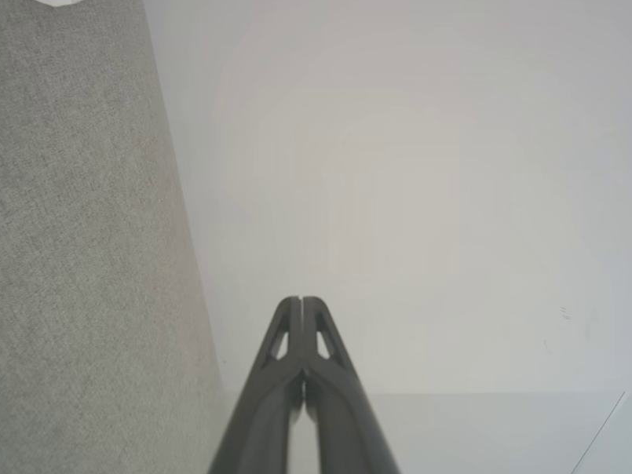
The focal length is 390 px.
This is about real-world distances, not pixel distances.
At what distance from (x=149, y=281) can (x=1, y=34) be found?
0.595 ft

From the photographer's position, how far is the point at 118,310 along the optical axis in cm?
24.8

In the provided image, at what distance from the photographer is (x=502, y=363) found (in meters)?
0.766

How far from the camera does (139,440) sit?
27.3 cm

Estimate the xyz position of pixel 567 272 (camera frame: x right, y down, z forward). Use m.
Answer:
(0.420, 0.060, 0.647)

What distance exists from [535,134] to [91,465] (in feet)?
1.978

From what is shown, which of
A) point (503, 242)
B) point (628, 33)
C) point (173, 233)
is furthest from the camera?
point (503, 242)

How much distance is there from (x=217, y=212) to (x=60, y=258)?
428 mm

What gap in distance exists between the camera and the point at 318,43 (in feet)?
1.615

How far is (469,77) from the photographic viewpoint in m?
0.502

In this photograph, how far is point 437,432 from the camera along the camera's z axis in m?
0.889

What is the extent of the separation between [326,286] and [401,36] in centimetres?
40.9

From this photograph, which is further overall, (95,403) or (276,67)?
(276,67)

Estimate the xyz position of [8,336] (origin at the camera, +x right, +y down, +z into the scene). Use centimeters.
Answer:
(-13.6, 4.4, 16.3)

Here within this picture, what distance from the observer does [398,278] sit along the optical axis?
2.217 feet

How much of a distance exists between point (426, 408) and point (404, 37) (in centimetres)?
74.3

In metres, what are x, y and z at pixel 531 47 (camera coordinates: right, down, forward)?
(0.266, -0.234, 0.479)

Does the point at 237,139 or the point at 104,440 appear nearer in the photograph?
the point at 104,440

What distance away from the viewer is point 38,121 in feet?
0.600

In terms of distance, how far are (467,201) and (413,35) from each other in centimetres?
25.0

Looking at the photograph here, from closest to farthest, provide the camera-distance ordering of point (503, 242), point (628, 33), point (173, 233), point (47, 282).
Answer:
point (47, 282) → point (173, 233) → point (628, 33) → point (503, 242)

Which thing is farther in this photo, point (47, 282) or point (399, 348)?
point (399, 348)

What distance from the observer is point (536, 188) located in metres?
0.576
